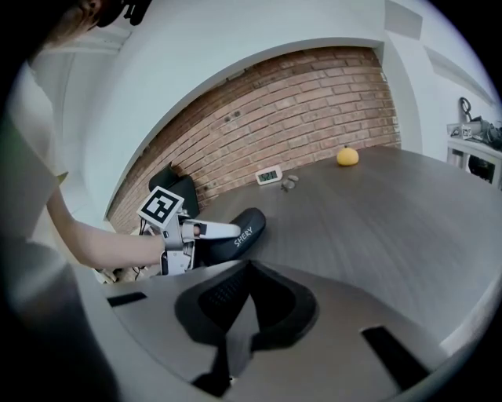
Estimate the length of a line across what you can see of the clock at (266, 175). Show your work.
Actual size ≈ 13.7 cm
Edge pixels: (257, 178), (281, 171)
Size in pixels = √((281 − 257)² + (178 − 171)²) = 25 px
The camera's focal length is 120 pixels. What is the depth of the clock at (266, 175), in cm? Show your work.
Distance = focal length × actual size ÷ size in pixels = 120 × 13.7 ÷ 25 = 65.8 cm
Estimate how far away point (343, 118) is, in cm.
50.7
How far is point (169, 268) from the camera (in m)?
0.158
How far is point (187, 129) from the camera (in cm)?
70.9
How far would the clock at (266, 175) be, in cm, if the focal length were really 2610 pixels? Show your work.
Distance = focal length × actual size ÷ size in pixels = 2610 × 13.7 ÷ 25 = 1430.3 cm
